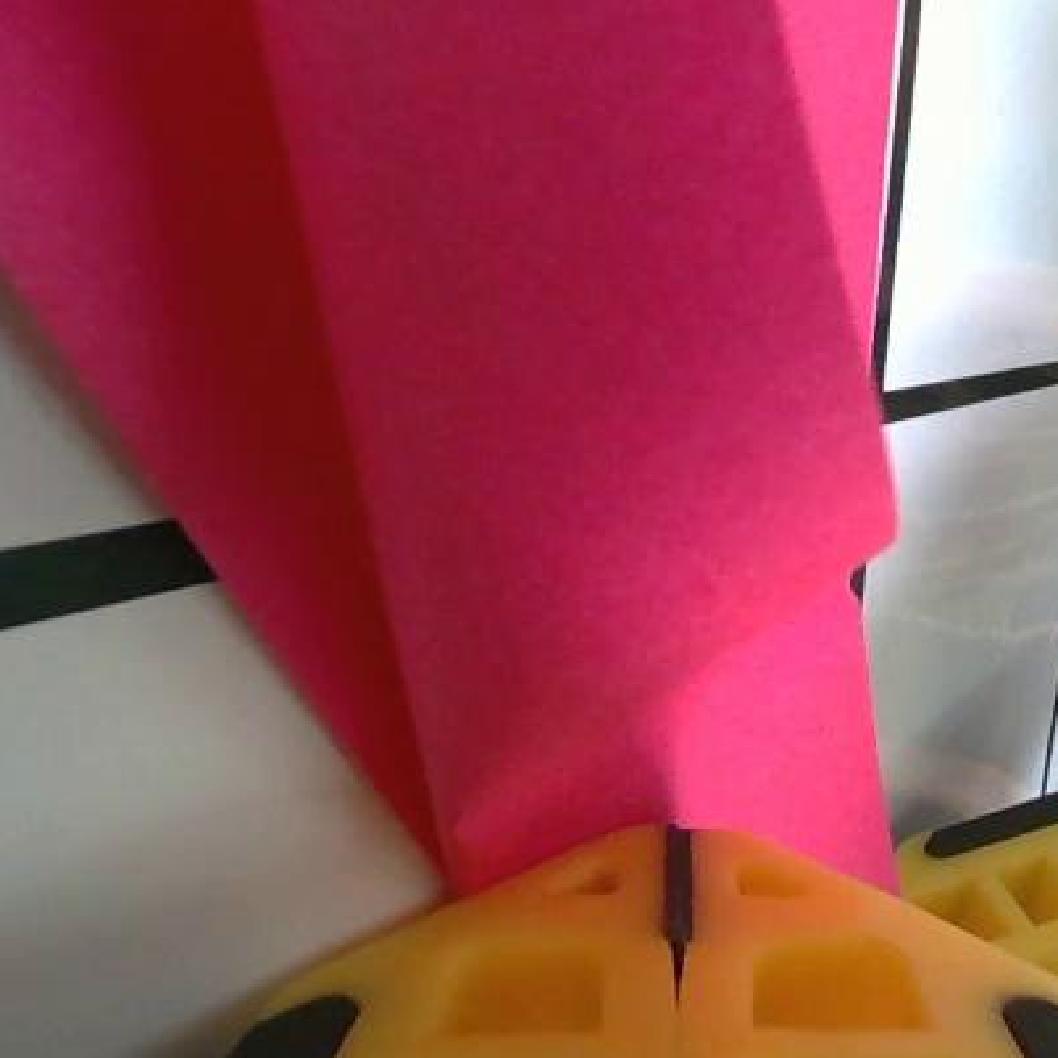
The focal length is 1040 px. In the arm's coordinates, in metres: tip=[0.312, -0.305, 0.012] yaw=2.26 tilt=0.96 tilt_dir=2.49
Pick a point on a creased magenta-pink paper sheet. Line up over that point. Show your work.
Creased magenta-pink paper sheet: pixel (453, 309)
Going straight down, the gripper lands at: (627, 857)
Error right in the picture ~ -0.021 m
Error up in the picture ~ 0.053 m
Picture right, in the arm's axes = (cos(yaw), sin(yaw)) = (cos(2.26), sin(2.26)) = (-0.636, 0.772)
Picture up, in the arm's axes = (-sin(yaw), cos(yaw)) = (-0.772, -0.636)
Move = error right * picture right + error up * picture up = -0.021 * (-0.636, 0.772) + 0.053 * (-0.772, -0.636) = (-0.028, -0.050) m
Target = tip + move = (0.312, -0.305) + (-0.028, -0.050) = (0.284, -0.355) m
Length of the move = sqrt((-0.028)**2 + (-0.050)**2) = 0.057 m
Lined up before the move (within 0.02 m)? 0.057 >= 0.02, so no
